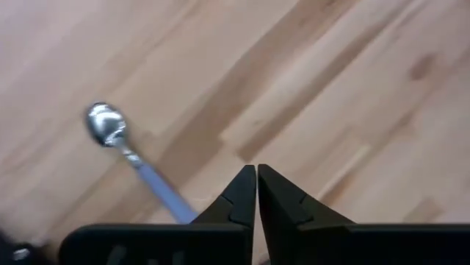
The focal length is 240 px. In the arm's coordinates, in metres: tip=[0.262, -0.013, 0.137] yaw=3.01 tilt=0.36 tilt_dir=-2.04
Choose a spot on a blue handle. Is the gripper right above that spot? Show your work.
Blue handle: pixel (181, 210)
Going straight down, the gripper lands at: (230, 150)
Gap right in the picture ≈ -0.051 m
Gap up in the picture ≈ -0.062 m
Picture right, in the arm's axes = (cos(yaw), sin(yaw)) = (cos(3.01), sin(3.01)) = (-0.991, 0.131)
Picture up, in the arm's axes = (-sin(yaw), cos(yaw)) = (-0.131, -0.991)
Move = gap right · picture right + gap up · picture up = -0.051 · (-0.991, 0.131) + (-0.062) · (-0.131, -0.991) = (0.059, 0.055) m
Target = tip + move = (0.262, -0.013) + (0.059, 0.055) = (0.321, 0.042) m
Length of the move = √(0.059² + 0.055²) = 0.081 m
Lined up (within 0.02 m)? 0.081 ≥ 0.02, so no
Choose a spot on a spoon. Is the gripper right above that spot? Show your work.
Spoon: pixel (106, 126)
Going straight down, the gripper lands at: (230, 150)
Gap right in the picture ≈ -0.123 m
Gap up in the picture ≈ 0.027 m
Picture right, in the arm's axes = (cos(yaw), sin(yaw)) = (cos(3.01), sin(3.01)) = (-0.991, 0.131)
Picture up, in the arm's axes = (-sin(yaw), cos(yaw)) = (-0.131, -0.991)
Move = gap right · picture right + gap up · picture up = -0.123 · (-0.991, 0.131) + 0.027 · (-0.131, -0.991) = (0.118, -0.043) m
Target = tip + move = (0.262, -0.013) + (0.118, -0.043) = (0.380, -0.056) m
Length of the move = √(0.118² + (-0.043)²) = 0.126 m
Lined up (within 0.02 m)? 0.126 ≥ 0.02, so no
